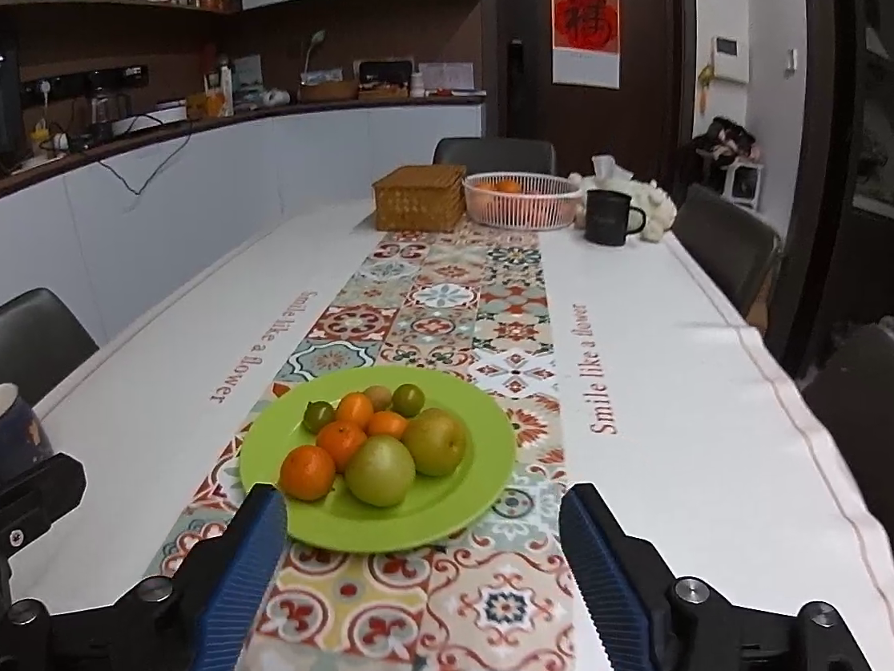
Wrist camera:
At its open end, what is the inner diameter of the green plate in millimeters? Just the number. 194
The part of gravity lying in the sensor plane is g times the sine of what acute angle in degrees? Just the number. 62
